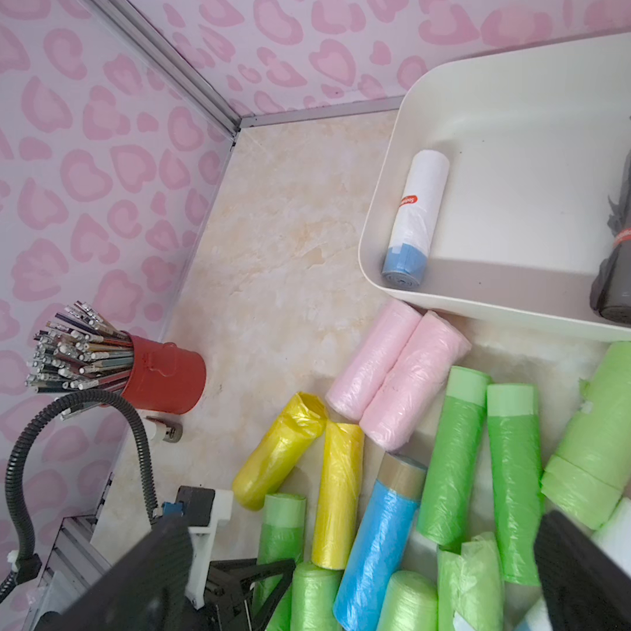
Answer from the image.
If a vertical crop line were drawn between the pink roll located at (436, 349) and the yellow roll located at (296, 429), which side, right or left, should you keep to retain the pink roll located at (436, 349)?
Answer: right
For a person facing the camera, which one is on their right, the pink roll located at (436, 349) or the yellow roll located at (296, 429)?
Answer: the yellow roll
